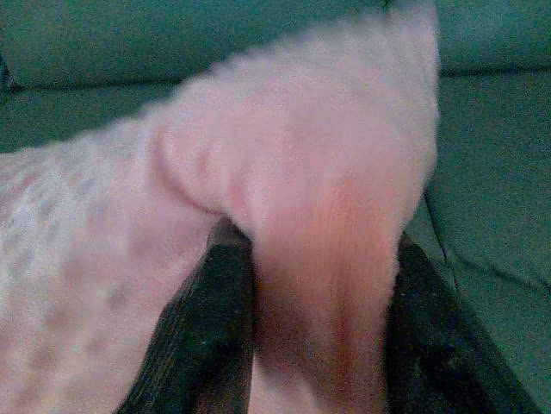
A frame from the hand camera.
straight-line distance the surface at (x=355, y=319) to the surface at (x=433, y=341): 14 mm.
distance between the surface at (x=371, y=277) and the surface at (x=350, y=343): 14 mm.
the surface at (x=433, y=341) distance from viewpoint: 58 mm.
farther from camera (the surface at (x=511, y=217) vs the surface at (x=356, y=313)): The surface at (x=511, y=217).
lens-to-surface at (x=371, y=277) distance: 66 mm.
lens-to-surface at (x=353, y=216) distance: 68 mm.
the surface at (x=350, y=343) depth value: 68 mm.
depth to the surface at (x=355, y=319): 67 mm.
